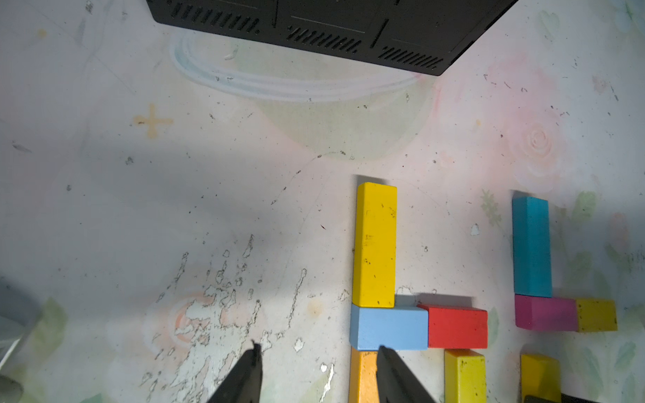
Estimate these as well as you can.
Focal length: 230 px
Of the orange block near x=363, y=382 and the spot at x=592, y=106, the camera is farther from the spot at x=592, y=106.
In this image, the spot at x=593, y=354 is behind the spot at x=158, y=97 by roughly 7.7 centimeters.
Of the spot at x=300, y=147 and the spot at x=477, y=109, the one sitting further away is the spot at x=477, y=109.
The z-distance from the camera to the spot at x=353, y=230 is 19.3 centimeters.
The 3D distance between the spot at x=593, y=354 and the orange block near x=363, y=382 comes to 27.6 centimeters.
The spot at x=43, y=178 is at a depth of 14.4 centimeters.
